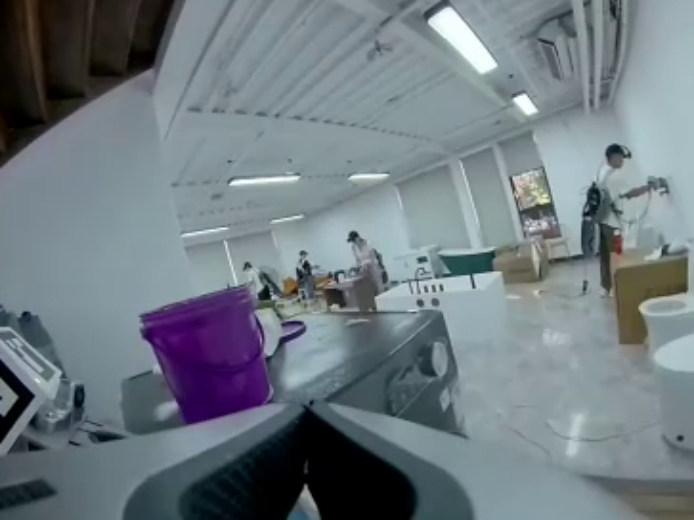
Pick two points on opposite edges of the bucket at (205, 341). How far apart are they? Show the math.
Actual size ~ 13.8 cm
Edges: (161, 369), (263, 341)
Size in pixels = sqrt((263 - 161)**2 + (369 - 341)**2) = 106 px
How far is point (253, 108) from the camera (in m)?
2.675
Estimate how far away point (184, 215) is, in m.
4.129
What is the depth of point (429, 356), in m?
0.481
